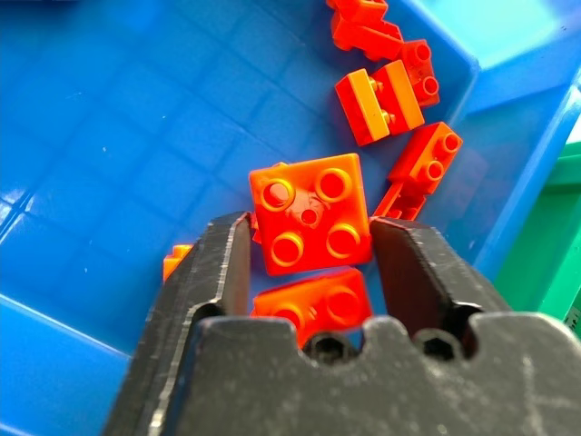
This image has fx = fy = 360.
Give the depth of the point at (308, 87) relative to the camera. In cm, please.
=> It's 17.3 cm away.
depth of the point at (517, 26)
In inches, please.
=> The depth is 6.6 in.
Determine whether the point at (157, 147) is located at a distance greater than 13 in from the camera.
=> no
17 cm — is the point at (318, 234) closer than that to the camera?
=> yes
